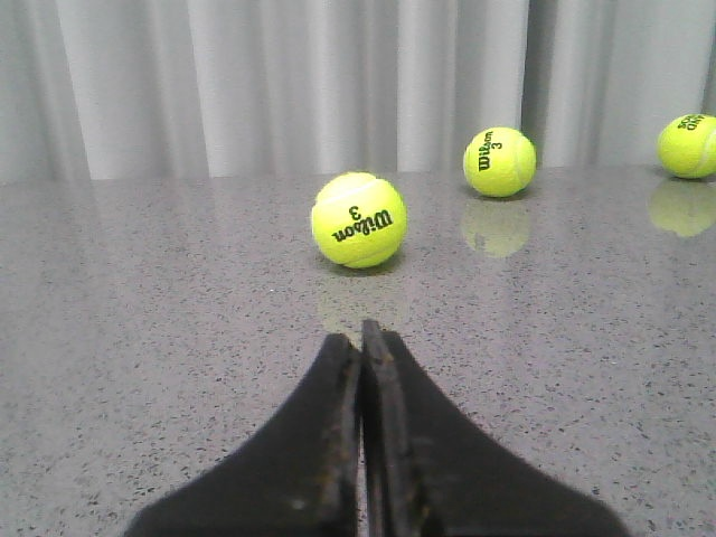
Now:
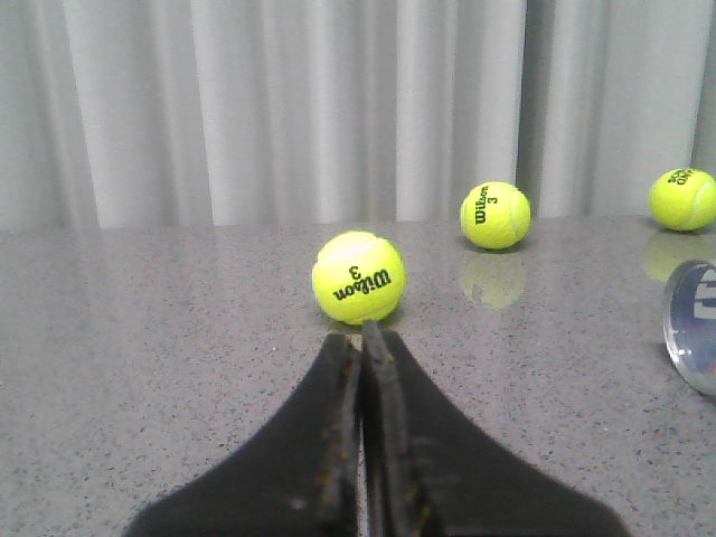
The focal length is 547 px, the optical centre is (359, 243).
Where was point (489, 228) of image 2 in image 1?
[493, 175]
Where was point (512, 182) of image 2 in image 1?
[517, 129]
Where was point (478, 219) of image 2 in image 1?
[481, 166]
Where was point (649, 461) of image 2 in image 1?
[660, 392]
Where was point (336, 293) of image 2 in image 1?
[335, 235]
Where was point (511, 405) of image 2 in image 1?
[516, 341]
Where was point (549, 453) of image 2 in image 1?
[556, 385]
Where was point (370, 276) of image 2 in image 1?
[371, 217]
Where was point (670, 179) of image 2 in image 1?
[680, 125]
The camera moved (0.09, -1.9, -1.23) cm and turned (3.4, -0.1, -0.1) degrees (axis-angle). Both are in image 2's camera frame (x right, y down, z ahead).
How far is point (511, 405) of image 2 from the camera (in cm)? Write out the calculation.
In image 1: (516, 341)
Lens distortion: small
With the camera's turn undone = (516, 341) rotated by (-3.4, 0.1, 0.1) degrees = (519, 375)
Parallax in y = 375 - 405 = -30 px
Pixels from centre = 375 - 243 = 132 px
Depth = (focal length × move down - pixels from centre × move ahead) / parallax = (547 × (-1.9) - 132 × (-1.23)) / (-30) = (-1039.3 - (-162.36)) / (-30) = -876.94 / (-30) = 29.2 cm
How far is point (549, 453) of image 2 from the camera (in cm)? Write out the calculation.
In image 1: (556, 385)
Lens distortion: small
With the camera's turn undone = (556, 385) rotated by (-3.4, 0.1, 0.1) degrees = (560, 421)
Parallax in y = 421 - 453 = -32 px
Pixels from centre = 421 - 243 = 178 px
Depth = (focal length × move down - pixels from centre × move ahead) / parallax = (547 × (-1.9) - 178 × (-1.23)) / (-32) = (-1039.3 - (-218.94)) / (-32) = -820.36 / (-32) = 25.6 cm
